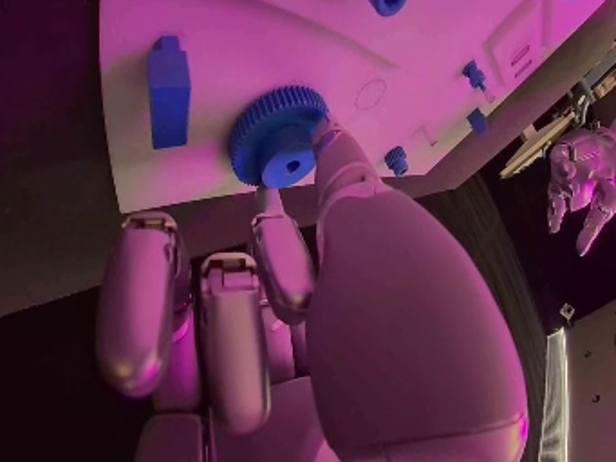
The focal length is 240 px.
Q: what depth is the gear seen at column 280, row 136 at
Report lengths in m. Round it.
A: 0.12 m
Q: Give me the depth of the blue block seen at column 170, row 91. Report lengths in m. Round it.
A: 0.06 m
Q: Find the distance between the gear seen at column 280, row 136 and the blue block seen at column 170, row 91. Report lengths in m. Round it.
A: 0.06 m
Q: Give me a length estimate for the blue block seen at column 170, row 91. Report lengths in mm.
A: 32 mm
